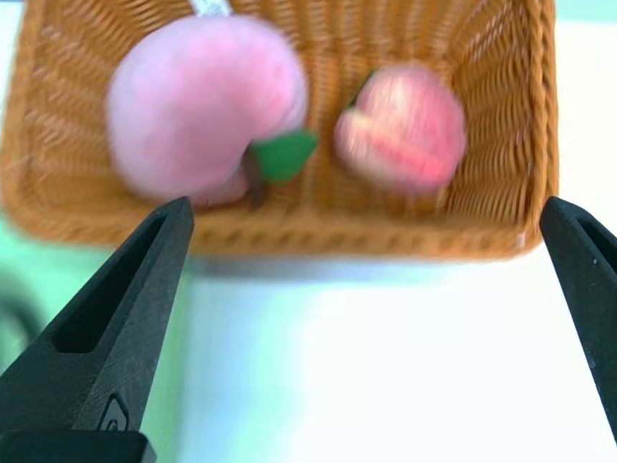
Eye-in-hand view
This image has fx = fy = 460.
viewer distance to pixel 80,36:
29.3 centimeters
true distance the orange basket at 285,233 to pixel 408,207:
11.9 centimeters
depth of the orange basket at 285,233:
23.3 centimeters
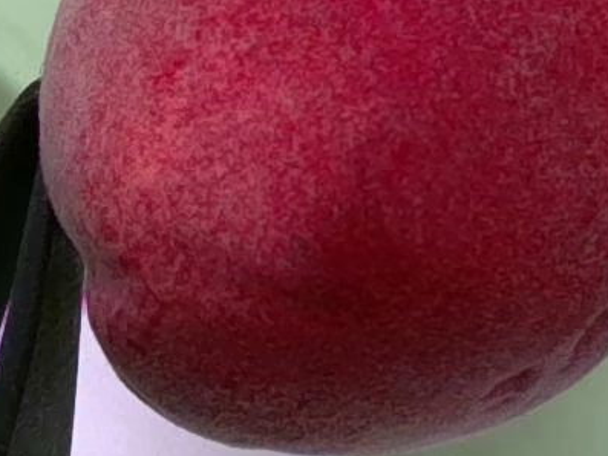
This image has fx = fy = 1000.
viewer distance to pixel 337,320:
8.6 centimeters
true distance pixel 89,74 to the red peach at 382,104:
2.6 centimeters
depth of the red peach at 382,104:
8.1 centimeters
